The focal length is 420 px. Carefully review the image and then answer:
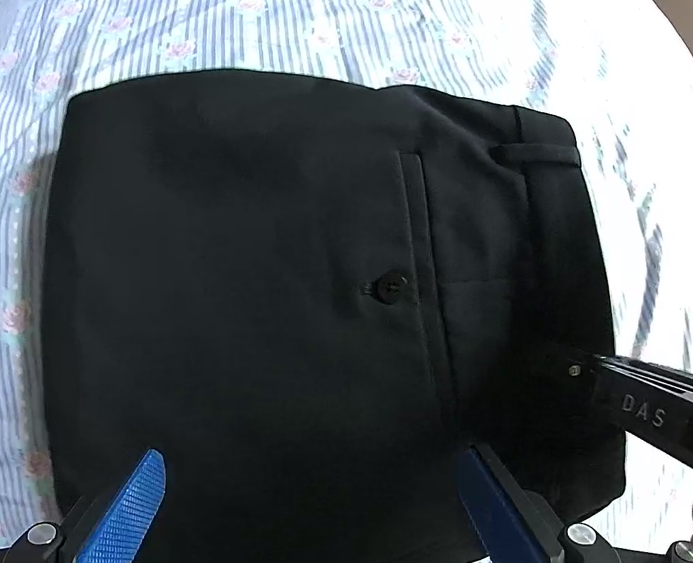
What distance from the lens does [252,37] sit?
0.273 meters

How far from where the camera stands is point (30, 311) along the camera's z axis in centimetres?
20.0

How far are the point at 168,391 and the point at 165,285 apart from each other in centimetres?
5.2

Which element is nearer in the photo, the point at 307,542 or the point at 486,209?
the point at 307,542

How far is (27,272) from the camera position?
0.671ft

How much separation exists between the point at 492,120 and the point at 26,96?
338 mm

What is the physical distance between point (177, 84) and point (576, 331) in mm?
274

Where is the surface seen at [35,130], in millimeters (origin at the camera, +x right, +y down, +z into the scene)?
(-219, -119, 226)

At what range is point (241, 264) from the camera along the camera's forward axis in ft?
0.663

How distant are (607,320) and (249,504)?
9.08 inches

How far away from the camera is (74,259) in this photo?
0.183 metres

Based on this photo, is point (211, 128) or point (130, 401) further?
point (211, 128)

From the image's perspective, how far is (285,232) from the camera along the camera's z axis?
0.691 feet

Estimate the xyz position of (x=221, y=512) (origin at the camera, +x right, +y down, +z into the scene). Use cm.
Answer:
(-5.9, 11.0, 17.2)

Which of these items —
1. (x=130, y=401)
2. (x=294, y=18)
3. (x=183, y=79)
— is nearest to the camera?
(x=130, y=401)

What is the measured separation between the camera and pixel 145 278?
189 mm

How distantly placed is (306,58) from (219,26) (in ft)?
0.253

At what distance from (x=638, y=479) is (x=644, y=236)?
193 millimetres

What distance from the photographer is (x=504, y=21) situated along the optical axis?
1.037 feet

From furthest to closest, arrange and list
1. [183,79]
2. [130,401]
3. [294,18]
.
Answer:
[294,18]
[183,79]
[130,401]

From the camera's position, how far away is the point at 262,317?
19.8 cm

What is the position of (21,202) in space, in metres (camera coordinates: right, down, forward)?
(-0.211, -0.061, 0.211)

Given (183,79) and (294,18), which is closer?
(183,79)
